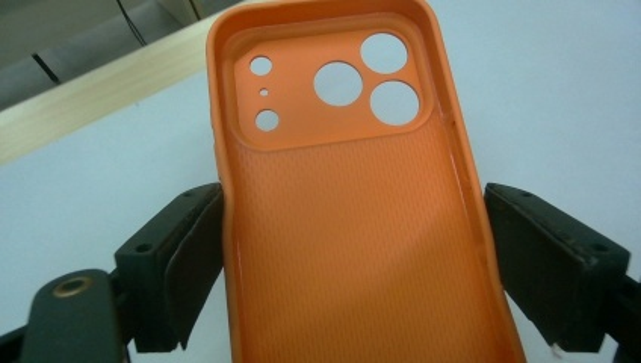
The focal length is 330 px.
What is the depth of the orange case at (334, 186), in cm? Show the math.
Actual span ≈ 6.7 cm
Edge pixels: (226, 196), (474, 174)
Span in the image = √((474 − 226)² + (196 − 174)²) = 249 px
Distance = focal length × actual span ÷ span in the image = 330 × 6.7 ÷ 249 = 8.9 cm
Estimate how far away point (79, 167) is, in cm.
20.7
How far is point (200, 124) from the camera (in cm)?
21.6
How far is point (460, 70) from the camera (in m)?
0.219
